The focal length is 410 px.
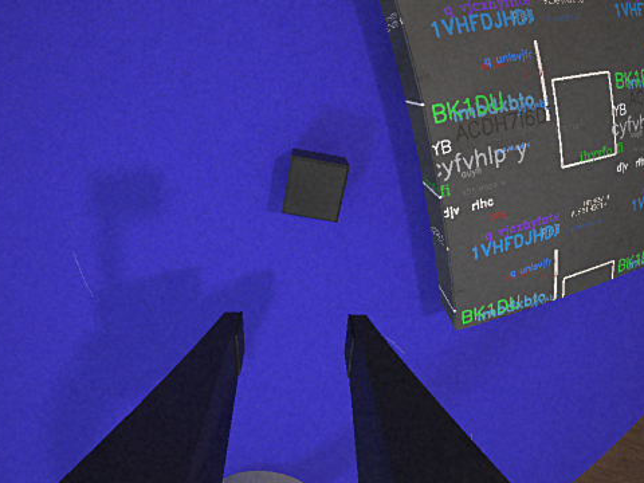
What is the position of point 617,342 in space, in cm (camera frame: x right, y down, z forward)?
(24.8, 8.3, 27.6)

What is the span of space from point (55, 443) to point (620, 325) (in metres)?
0.511

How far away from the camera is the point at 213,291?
0.792ft

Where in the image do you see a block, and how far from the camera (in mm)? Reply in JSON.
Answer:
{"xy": [315, 185], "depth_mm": 194}

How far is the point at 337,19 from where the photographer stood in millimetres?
186

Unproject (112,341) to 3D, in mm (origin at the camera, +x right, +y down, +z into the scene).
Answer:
(-145, 70, 254)

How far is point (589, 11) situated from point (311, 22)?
146 millimetres

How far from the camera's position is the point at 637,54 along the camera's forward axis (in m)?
0.164

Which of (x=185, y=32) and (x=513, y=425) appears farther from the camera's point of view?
(x=513, y=425)

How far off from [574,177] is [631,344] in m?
0.199

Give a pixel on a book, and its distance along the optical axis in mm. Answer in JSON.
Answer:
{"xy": [533, 144], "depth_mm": 183}

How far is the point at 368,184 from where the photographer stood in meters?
0.220

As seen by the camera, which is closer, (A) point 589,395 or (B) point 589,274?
(B) point 589,274

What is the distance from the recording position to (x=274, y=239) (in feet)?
0.754

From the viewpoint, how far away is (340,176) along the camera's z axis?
0.192m

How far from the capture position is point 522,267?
0.684ft

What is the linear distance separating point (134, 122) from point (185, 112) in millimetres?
30

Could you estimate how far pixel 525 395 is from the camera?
0.288 metres

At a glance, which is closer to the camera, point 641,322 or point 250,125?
point 250,125
